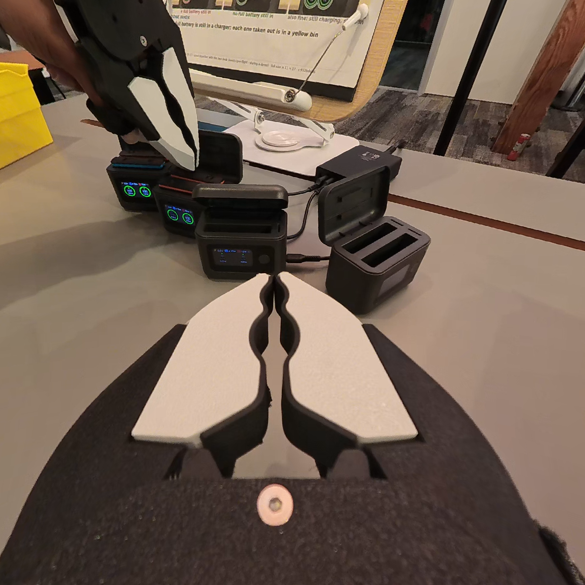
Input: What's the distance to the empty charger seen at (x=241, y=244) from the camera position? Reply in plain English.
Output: In camera coordinates, the empty charger seen at (x=241, y=244) has a depth of 24.1 cm.
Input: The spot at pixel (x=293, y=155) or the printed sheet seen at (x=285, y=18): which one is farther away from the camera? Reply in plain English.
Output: Seen from the camera, of the spot at pixel (x=293, y=155) and the printed sheet seen at (x=285, y=18) the further one is the spot at pixel (x=293, y=155).
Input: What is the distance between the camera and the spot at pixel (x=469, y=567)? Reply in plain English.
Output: The distance from the camera to the spot at pixel (x=469, y=567) is 4.4 cm.
